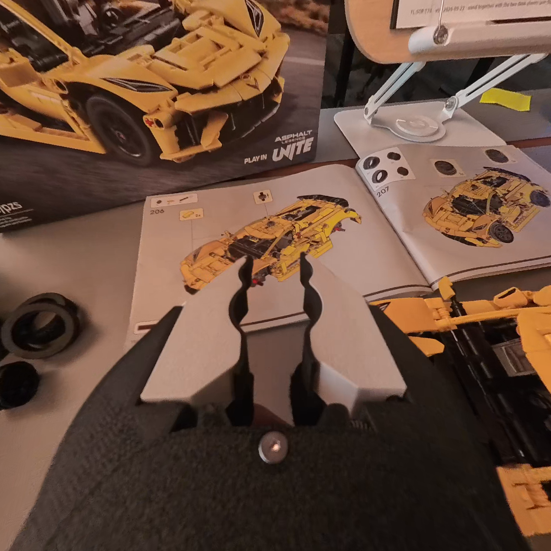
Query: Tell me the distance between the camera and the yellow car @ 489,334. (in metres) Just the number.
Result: 0.169
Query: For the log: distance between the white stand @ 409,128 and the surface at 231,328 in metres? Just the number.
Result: 0.431
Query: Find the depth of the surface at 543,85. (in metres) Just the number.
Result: 1.263
